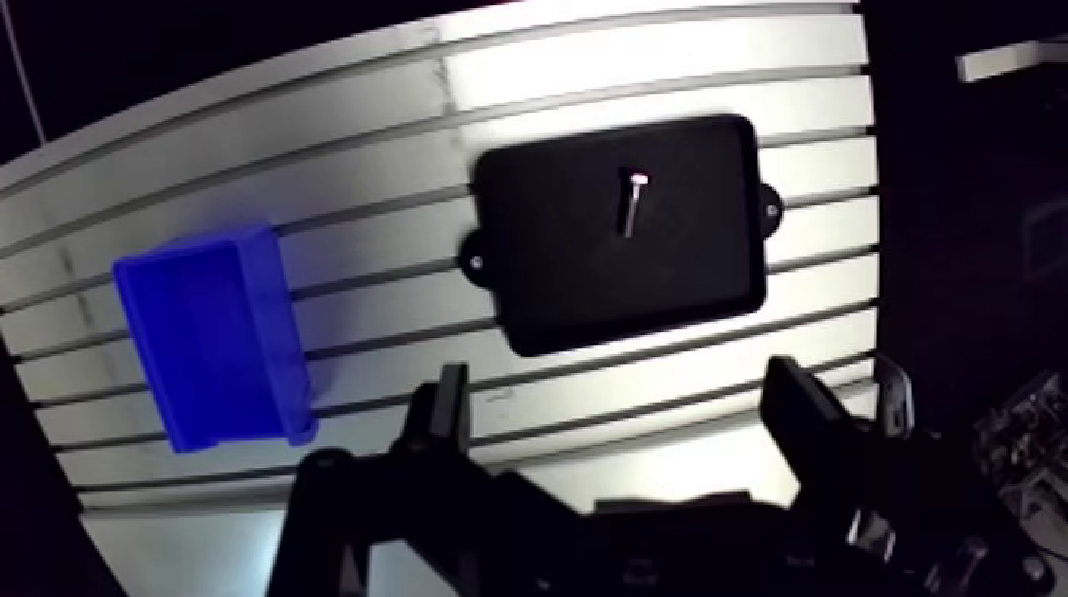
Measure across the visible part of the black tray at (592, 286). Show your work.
True span ≈ 15.0 cm
Opposite edges: (601, 132), (639, 332)
Apparent span = sqrt((639 - 601)^2 + (332 - 132)^2) = 204 px
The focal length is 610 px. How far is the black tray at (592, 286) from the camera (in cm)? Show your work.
Distance from the camera = focal length * true span / apparent span = 610 * 15.0 / 204 = 44.9 cm
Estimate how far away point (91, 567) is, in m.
1.461
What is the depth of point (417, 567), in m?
0.516
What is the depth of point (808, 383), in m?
0.144
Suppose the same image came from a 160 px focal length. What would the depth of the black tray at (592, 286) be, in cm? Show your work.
Distance from the camera = focal length * true span / apparent span = 160 * 15.0 / 204 = 11.8 cm
